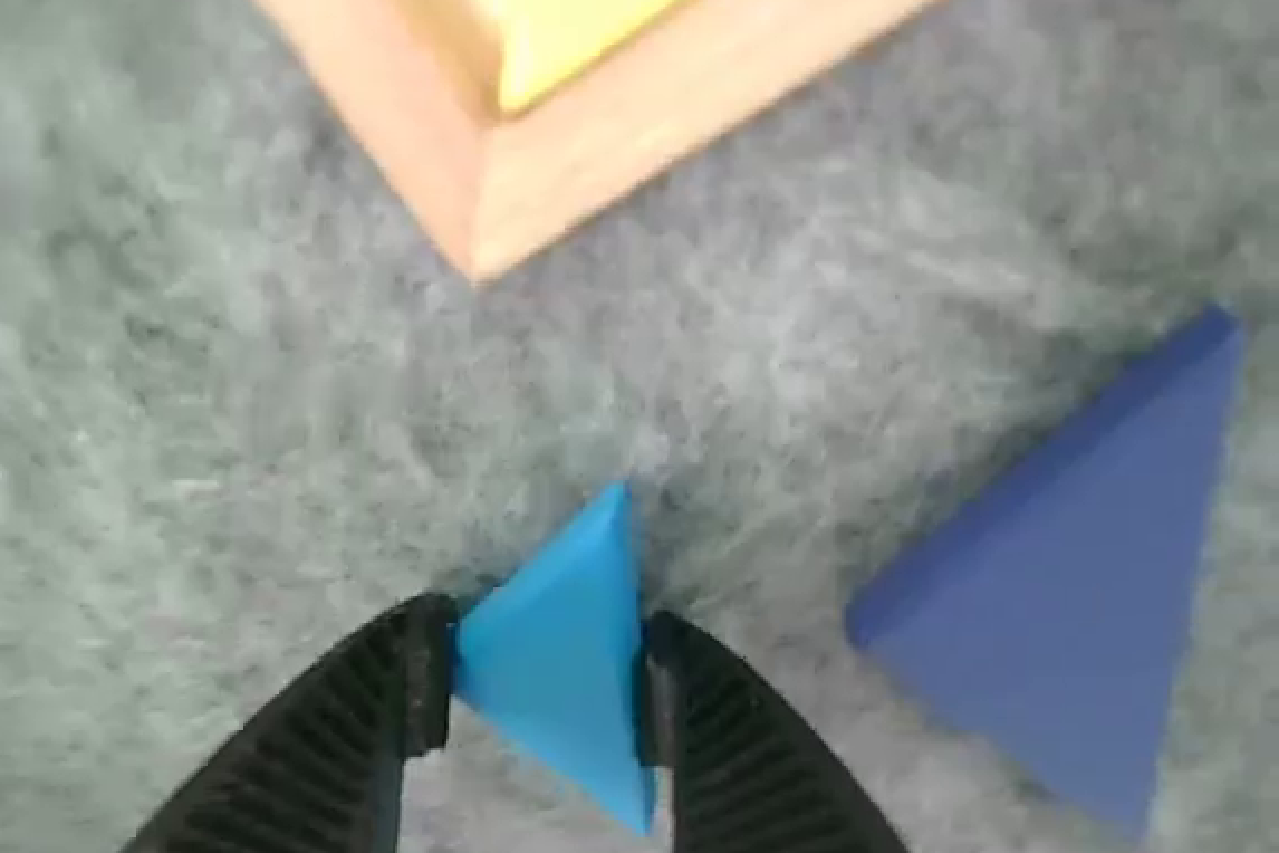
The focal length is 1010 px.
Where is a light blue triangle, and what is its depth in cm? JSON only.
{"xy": [570, 668], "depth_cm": 11.6}
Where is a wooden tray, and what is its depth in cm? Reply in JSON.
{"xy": [588, 146], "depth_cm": 9.1}
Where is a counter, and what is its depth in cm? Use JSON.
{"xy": [77, 391], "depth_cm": 11.6}
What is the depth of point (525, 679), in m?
0.12
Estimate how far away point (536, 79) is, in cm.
8.9
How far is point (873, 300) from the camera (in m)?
0.10
